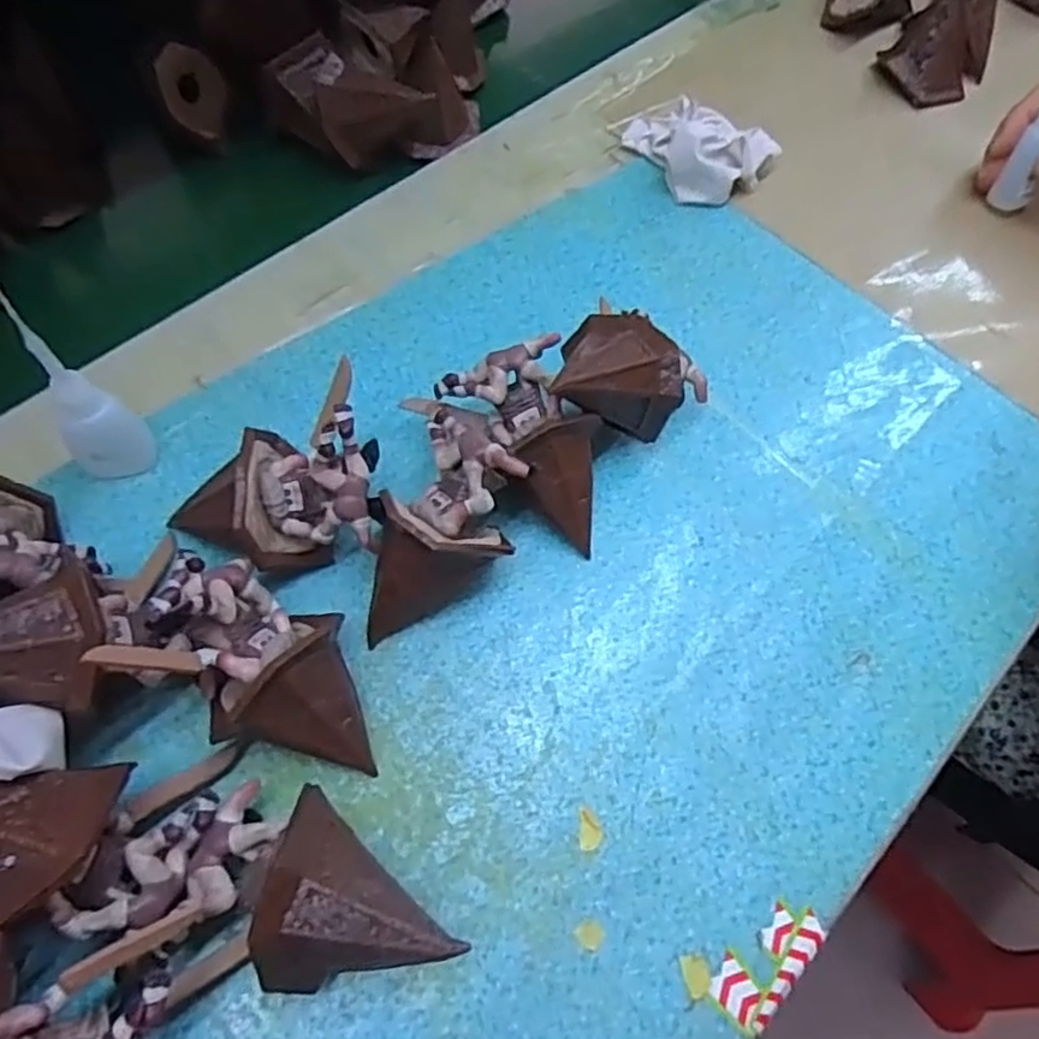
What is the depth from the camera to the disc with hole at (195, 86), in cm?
47.5
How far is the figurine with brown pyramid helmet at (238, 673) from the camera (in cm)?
31.0
